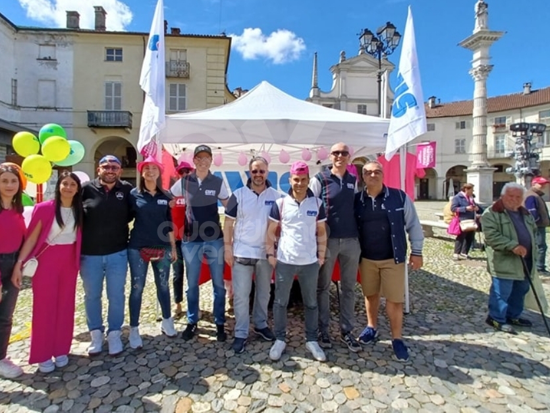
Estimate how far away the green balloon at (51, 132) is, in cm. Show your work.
Edges: (38, 136), (65, 129)
Physical span ≈ 36.7 cm
Span in the image = √((65 − 38)² + (136 − 129)²) = 28 px
Focal length ≈ 340 px
Depth = focal length × physical span ÷ span in the image = 340 × 36.7 ÷ 28 = 445.6 cm
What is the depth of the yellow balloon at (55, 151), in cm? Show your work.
Edges: (40, 148), (70, 148)
Physical span ≈ 34.3 cm
Span in the image = 70 − 40 = 30 px
Depth = focal length × physical span ÷ span in the image = 340 × 34.3 ÷ 30 = 388.7 cm
